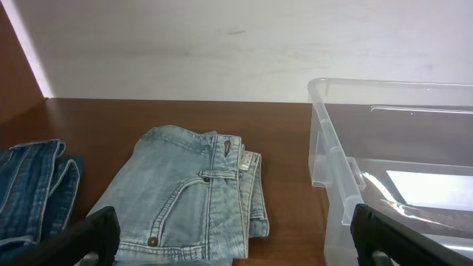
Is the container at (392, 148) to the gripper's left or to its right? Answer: right
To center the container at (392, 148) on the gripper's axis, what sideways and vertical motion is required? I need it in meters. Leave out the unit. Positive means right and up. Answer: (0.250, -0.118)
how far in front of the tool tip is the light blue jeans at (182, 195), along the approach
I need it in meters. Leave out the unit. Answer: 0.162
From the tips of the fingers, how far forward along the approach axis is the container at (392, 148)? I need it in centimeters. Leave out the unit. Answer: 26.5
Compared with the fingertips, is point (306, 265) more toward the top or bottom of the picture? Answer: bottom
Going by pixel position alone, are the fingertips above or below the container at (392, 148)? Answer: below
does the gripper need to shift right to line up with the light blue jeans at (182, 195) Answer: no
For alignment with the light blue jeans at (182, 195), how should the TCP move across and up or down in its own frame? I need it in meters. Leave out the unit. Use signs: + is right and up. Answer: (-0.067, -0.126)
